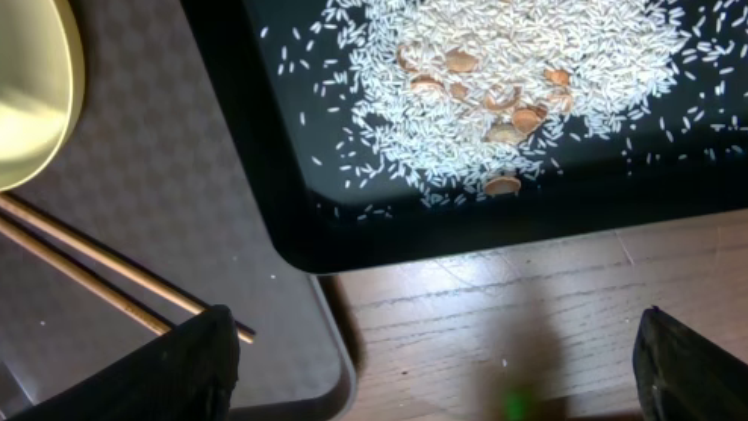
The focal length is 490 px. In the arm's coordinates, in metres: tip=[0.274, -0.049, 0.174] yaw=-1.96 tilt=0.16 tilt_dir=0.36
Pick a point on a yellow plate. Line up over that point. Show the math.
Yellow plate: pixel (12, 15)
Going straight down, the gripper lands at: (468, 136)
Error right in the image ≈ -0.261 m
Error up in the image ≈ 0.060 m
Image right, in the arm's axes = (cos(yaw), sin(yaw)) = (cos(-1.96), sin(-1.96)) = (-0.379, -0.925)
Image up, in the arm's axes = (-sin(yaw), cos(yaw)) = (0.925, -0.379)
Move = error right * image right + error up * image up = -0.261 * (-0.379, -0.925) + 0.060 * (0.925, -0.379) = (0.154, 0.219) m
Target = tip + move = (0.274, -0.049) + (0.154, 0.219) = (0.428, 0.170) m
Distance to move = sqrt(0.154^2 + 0.219^2) = 0.268 m
Lined up to begin with (within 0.02 m)? 0.268 >= 0.02, so no
